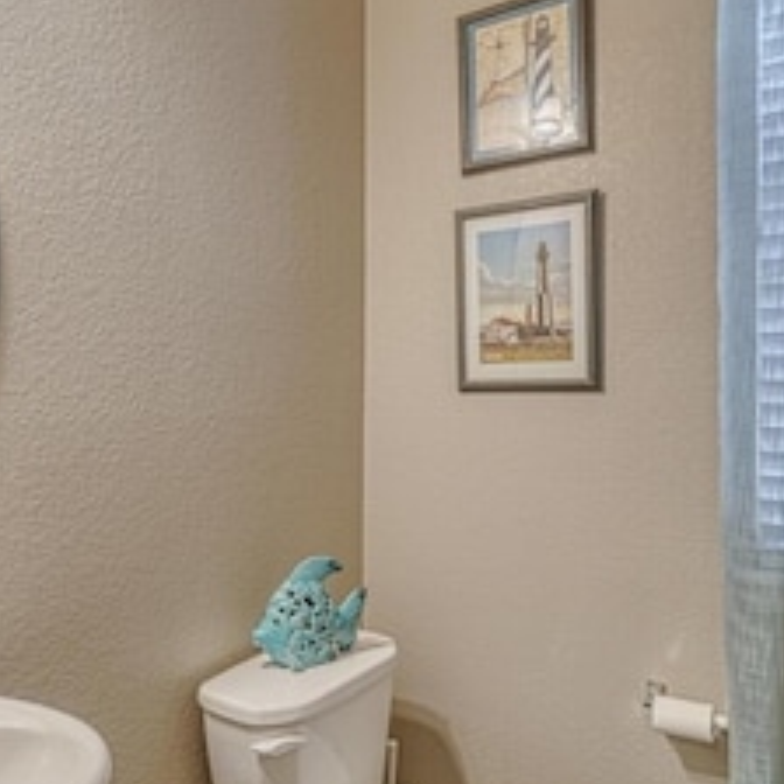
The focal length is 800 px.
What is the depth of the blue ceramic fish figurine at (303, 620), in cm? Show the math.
Opposite edges: (310, 557), (310, 669)
Physical size ≈ 21.9 cm
Size in pixels = 669 - 557 = 112 px
Depth = focal length * physical size / size in pixels = 800 * 21.9 / 112 = 156.4 cm
